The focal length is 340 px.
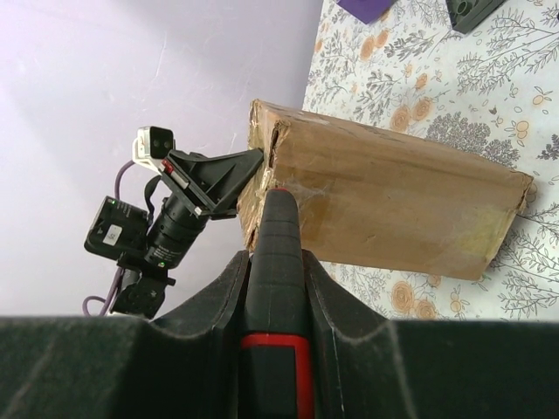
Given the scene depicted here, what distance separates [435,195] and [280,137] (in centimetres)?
12.7

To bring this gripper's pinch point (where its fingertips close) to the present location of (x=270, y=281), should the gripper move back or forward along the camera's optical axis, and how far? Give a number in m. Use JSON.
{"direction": "back", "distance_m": 0.048}

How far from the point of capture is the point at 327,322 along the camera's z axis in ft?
0.244

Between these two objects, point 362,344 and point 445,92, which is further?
point 445,92

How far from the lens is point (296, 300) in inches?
3.75

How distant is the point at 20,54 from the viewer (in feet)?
2.125

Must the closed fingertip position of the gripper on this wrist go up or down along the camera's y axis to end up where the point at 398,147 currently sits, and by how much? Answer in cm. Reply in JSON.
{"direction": "up", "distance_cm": 6.5}

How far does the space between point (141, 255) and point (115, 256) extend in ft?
0.096

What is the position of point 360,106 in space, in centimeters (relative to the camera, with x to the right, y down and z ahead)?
(13.5, -17.8, 57.4)

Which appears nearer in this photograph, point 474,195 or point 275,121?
point 275,121

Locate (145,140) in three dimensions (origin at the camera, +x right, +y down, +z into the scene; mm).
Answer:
(-170, -93, 432)

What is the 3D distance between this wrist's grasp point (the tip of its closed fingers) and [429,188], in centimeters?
15.3

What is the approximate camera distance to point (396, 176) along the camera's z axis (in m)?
0.237

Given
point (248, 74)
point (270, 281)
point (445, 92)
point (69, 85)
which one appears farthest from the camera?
point (248, 74)

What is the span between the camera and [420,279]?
40.2cm

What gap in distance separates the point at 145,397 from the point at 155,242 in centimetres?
40.9

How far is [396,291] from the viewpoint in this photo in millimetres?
438

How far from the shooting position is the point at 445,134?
1.288 ft

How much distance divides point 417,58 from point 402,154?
11.58 inches

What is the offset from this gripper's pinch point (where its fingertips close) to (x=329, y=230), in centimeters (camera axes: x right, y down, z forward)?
(3.8, -0.7, 10.1)

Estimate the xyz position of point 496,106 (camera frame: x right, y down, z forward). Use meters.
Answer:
(0.215, -0.106, 0.336)

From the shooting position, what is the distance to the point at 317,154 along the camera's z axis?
0.217m

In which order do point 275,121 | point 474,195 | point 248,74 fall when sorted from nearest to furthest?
point 275,121 < point 474,195 < point 248,74

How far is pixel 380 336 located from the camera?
41 mm

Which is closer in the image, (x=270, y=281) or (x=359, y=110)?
(x=270, y=281)

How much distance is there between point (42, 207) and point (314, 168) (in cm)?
72.0

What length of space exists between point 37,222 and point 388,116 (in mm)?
723
